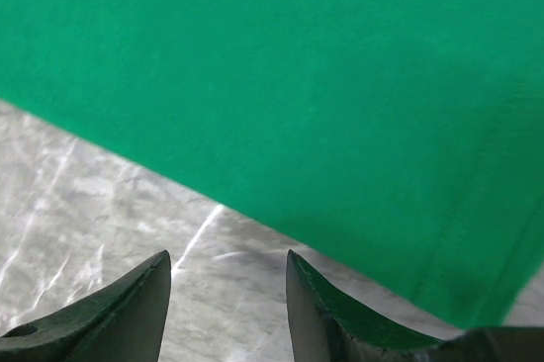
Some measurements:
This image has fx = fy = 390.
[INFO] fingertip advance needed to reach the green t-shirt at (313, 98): 0.039 m
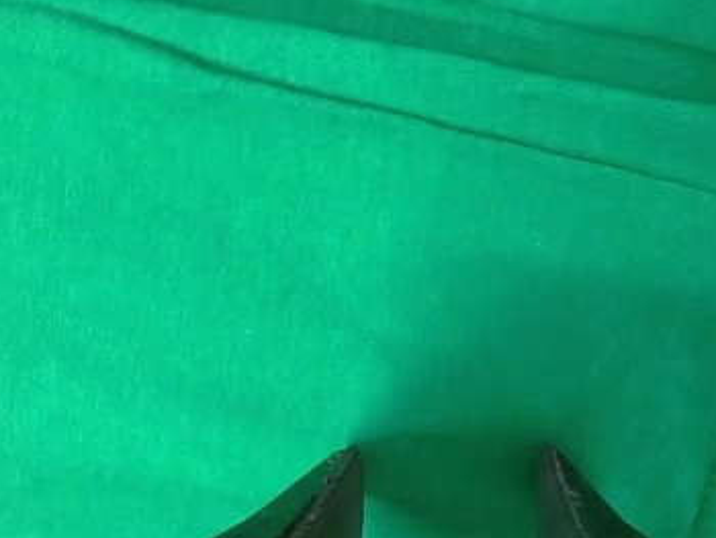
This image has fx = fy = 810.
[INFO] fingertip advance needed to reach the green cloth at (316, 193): 0.024 m
